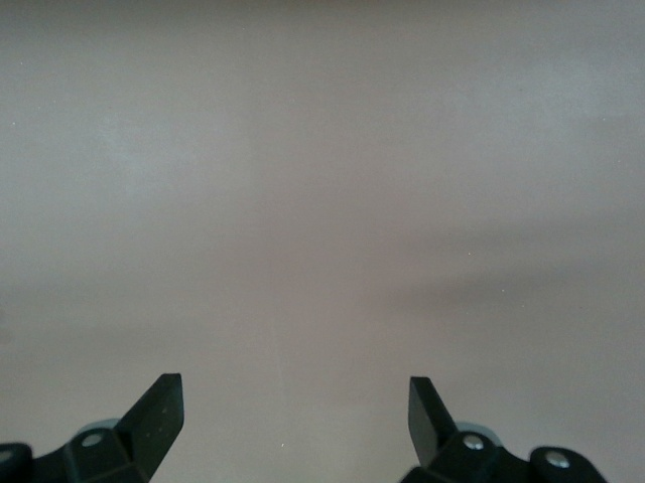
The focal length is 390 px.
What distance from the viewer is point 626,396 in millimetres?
614

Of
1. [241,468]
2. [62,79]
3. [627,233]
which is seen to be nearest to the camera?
[62,79]

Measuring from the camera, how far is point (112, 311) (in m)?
0.585

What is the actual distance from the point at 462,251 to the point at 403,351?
17.7 cm

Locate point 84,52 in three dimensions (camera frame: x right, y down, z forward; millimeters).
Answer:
(-327, -259, 525)

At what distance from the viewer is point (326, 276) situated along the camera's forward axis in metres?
0.579

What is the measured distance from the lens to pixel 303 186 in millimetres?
557

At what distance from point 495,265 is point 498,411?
240 mm

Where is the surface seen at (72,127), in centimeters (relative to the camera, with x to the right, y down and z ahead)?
(-35.4, -16.2, 54.1)

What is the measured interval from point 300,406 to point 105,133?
1.632 feet

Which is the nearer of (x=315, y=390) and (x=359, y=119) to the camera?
(x=359, y=119)

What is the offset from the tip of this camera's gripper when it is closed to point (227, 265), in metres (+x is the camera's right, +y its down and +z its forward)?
(-0.133, -0.027, 0.411)

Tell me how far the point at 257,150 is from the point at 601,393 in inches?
25.71

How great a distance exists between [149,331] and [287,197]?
0.967 ft

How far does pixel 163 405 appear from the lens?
0.132m

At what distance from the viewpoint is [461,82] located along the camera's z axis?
535mm

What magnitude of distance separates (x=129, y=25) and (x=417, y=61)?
0.392 meters

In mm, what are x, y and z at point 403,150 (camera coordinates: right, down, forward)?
(111, -131, 550)

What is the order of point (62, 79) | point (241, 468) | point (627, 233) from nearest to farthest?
point (62, 79) → point (627, 233) → point (241, 468)

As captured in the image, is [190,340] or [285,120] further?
[190,340]

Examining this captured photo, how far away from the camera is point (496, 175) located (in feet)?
1.825

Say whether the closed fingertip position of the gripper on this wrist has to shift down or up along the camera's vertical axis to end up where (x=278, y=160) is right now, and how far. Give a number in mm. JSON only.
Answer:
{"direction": "up", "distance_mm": 176}

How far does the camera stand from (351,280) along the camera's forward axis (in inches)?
22.85

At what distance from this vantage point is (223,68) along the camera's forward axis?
53.0 centimetres

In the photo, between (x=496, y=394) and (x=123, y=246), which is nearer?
(x=123, y=246)

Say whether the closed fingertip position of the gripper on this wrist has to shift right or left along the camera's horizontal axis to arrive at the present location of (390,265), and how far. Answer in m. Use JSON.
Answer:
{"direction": "right", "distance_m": 0.107}

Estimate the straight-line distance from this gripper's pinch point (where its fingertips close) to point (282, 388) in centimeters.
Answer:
47.9
